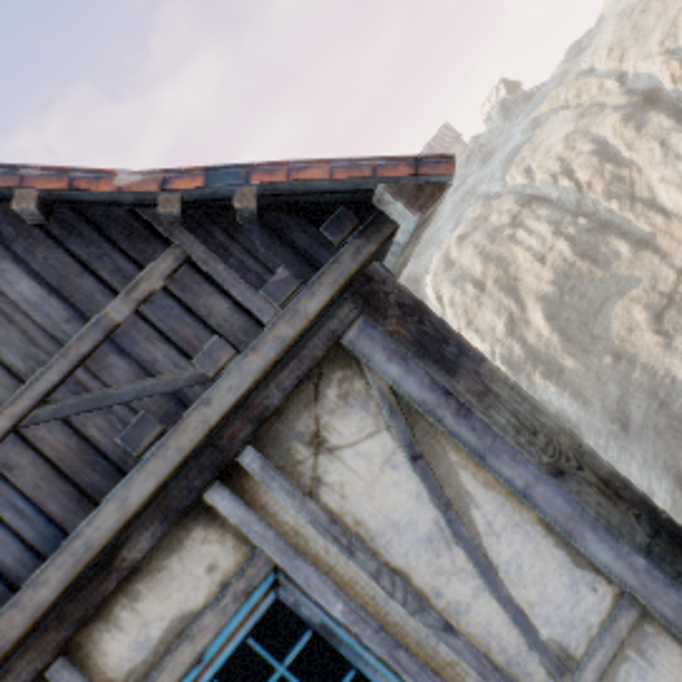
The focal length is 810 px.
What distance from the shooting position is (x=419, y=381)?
12.8 feet

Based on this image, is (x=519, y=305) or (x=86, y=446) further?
(x=519, y=305)

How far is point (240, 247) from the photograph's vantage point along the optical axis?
150 inches

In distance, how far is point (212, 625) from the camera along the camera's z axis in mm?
3701

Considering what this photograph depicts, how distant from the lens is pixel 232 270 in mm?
3756

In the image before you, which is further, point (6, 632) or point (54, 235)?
point (54, 235)

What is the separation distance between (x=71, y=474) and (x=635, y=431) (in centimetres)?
2717

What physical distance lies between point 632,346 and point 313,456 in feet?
96.5

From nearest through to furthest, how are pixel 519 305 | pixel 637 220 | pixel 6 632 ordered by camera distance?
pixel 6 632, pixel 637 220, pixel 519 305

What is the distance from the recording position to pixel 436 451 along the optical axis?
12.7ft

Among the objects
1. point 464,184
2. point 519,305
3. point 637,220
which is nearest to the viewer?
point 637,220

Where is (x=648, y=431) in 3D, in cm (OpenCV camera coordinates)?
(1081, 305, 2759)

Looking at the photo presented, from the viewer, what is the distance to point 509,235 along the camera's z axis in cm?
4252

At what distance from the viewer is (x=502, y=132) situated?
72952 millimetres

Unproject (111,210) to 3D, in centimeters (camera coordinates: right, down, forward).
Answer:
(-101, -63, 381)

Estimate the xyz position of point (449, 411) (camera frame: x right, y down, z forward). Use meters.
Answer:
(0.54, 0.31, 3.87)

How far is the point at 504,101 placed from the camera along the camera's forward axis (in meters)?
74.8

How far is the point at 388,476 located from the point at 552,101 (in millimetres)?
56025

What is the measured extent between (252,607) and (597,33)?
67.5 meters

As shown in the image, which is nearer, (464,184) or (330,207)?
(330,207)

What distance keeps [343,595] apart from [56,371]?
5.10 ft

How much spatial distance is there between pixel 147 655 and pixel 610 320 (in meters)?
31.4

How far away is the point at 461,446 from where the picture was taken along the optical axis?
3882mm
